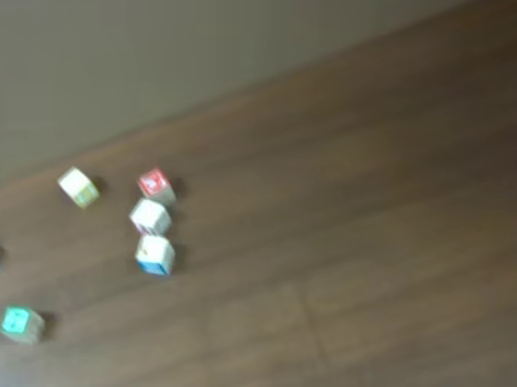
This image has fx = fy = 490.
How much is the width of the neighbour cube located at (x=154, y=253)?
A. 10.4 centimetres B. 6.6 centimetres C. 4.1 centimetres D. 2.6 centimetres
C
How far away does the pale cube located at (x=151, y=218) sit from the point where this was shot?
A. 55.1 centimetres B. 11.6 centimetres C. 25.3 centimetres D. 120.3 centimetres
A
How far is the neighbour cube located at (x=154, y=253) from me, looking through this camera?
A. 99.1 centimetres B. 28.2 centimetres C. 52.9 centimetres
C
